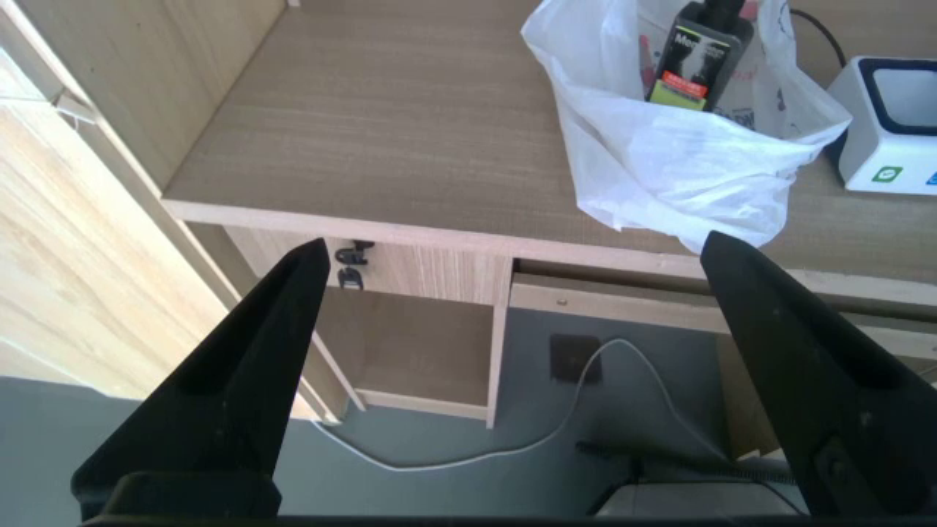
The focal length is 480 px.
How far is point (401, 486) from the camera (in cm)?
84.8
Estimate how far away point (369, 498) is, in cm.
83.8
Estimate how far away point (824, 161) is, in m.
0.420
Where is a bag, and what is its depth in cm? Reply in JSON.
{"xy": [681, 170], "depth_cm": 31.5}
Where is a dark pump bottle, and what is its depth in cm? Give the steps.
Location: (710, 35)
Edge pixels: (668, 40), (736, 64)
Size in pixels = √((736 − 668)² + (64 − 40)²) = 72 px
Real size ≈ 5.6 cm
Distance = focal length × real size ÷ size in pixels = 480 × 5.6 ÷ 72 = 37.3 cm
